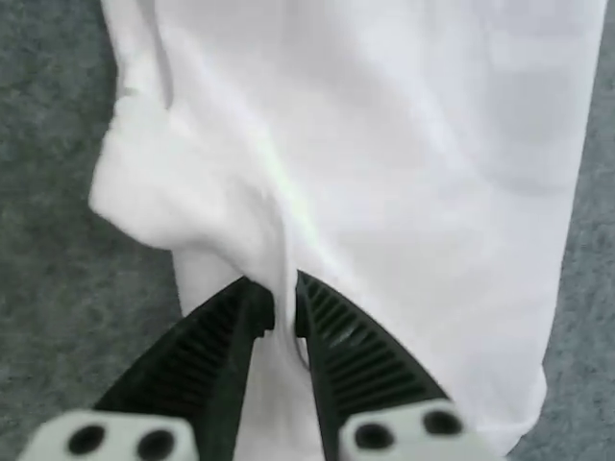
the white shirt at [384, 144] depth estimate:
0.141m
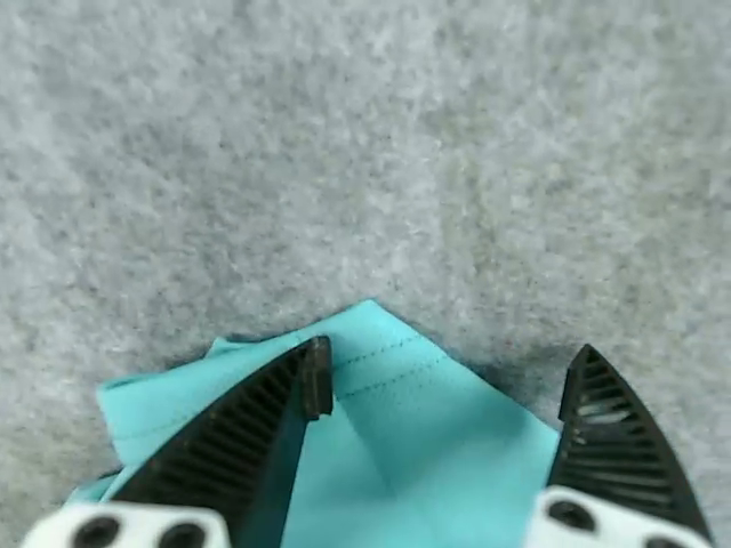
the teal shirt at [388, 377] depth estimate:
0.128m
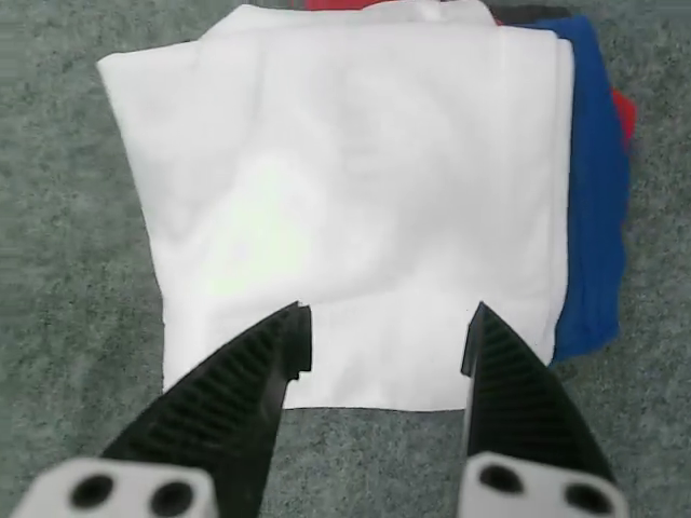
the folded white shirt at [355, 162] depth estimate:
0.187m
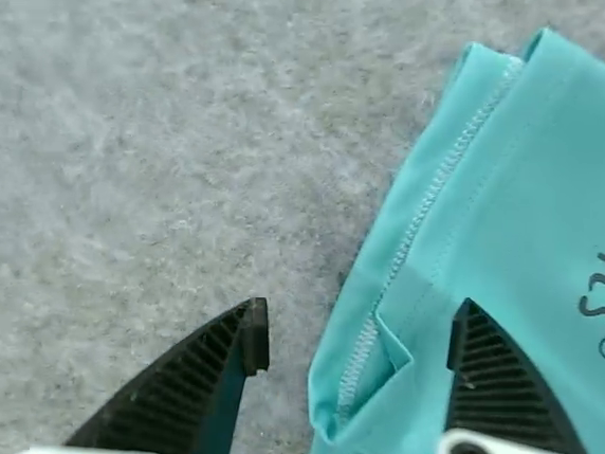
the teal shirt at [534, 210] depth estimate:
0.141m
